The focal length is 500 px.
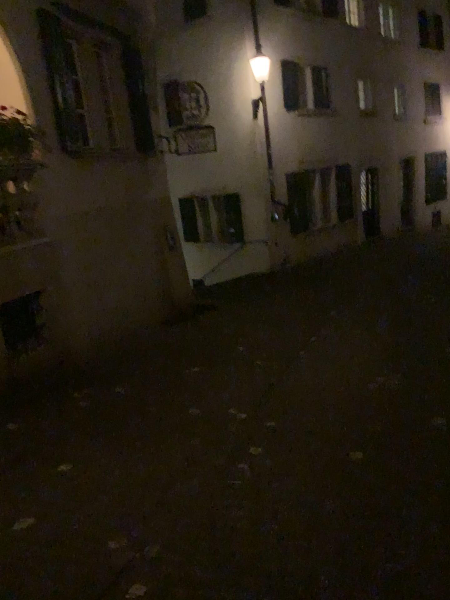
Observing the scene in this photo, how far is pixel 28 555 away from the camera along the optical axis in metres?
2.52

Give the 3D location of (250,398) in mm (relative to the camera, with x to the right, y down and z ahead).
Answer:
(249, 972, 4625)

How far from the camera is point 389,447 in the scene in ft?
11.1

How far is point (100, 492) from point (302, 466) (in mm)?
1287

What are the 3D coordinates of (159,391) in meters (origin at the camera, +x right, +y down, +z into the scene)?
(-0.64, 0.97, 4.93)

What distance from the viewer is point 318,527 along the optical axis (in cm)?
256

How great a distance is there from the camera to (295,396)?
15.1ft

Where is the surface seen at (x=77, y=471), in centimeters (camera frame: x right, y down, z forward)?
(-99, 120, 339)

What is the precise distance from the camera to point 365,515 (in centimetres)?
262

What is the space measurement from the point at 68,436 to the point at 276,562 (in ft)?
7.24

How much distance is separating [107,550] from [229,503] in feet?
2.35

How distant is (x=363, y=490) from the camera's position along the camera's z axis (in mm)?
2883

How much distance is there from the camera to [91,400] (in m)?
4.72

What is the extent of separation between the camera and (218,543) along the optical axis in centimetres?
251

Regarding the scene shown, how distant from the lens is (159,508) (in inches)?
114
